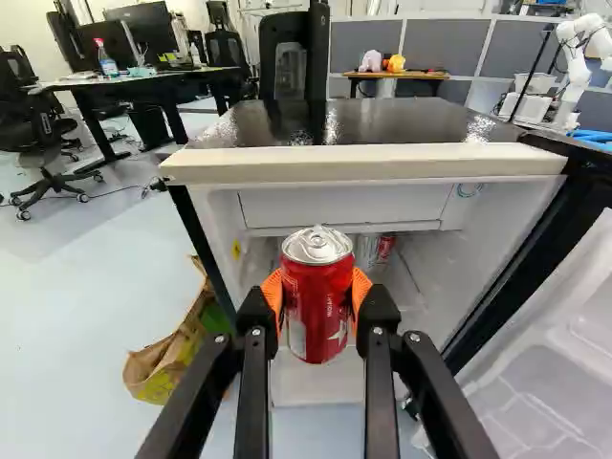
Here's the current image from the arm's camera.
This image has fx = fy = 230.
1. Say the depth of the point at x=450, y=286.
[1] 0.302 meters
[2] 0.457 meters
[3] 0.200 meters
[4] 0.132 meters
[2]
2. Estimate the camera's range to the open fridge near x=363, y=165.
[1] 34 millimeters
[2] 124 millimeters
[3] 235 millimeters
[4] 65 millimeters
[3]
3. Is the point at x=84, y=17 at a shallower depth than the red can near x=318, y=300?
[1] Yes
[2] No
[2]
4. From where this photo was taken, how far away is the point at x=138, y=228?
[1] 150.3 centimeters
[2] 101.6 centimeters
[1]
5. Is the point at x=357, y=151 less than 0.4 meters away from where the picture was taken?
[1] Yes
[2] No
[1]
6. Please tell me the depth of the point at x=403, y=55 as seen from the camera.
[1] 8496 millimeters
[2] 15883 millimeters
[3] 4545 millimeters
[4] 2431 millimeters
[4]
